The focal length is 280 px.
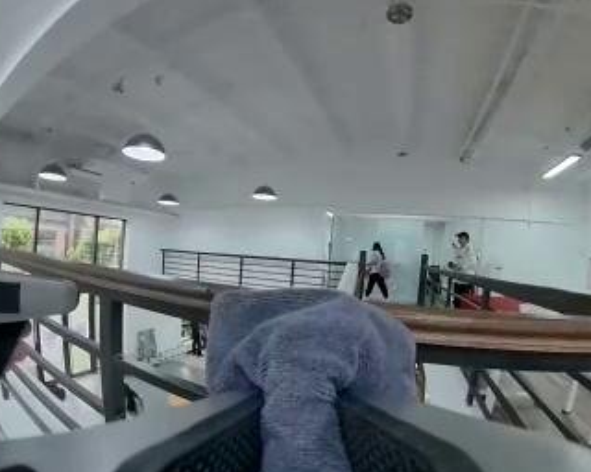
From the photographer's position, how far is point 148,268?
874.3cm

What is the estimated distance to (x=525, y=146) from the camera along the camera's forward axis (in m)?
4.720

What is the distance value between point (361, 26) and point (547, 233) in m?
5.824

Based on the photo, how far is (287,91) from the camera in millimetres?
4573

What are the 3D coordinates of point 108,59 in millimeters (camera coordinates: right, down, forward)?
(-2771, -2671, 3370)

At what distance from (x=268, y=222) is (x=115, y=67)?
5.380 meters

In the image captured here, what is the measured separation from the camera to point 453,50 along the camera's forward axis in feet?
10.081

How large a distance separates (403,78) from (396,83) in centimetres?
17.2

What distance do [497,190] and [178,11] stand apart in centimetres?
692.7

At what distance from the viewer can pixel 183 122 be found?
546.8 centimetres

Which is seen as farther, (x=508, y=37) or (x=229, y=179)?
(x=229, y=179)

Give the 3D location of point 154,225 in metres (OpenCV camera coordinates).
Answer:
(-4.791, -0.387, 8.930)

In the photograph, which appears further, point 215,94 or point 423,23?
point 215,94

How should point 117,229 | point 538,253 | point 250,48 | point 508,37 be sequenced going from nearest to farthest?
1. point 508,37
2. point 250,48
3. point 538,253
4. point 117,229

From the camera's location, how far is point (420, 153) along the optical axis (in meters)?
6.404

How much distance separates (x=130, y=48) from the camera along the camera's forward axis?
10.642 ft

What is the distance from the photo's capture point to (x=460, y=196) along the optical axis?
600.9 centimetres
